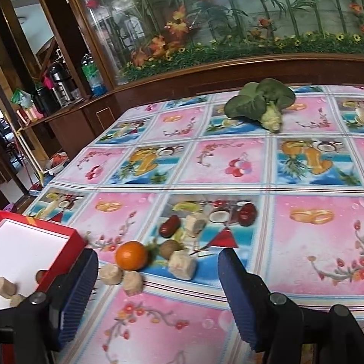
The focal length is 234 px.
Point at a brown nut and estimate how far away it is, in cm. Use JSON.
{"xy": [170, 248], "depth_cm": 22.9}
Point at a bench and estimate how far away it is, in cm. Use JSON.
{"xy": [311, 285], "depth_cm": 16.0}
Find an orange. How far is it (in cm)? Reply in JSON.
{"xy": [131, 255], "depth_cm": 23.0}
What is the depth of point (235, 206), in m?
0.266
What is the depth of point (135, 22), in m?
1.113
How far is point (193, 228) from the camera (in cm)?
24.7
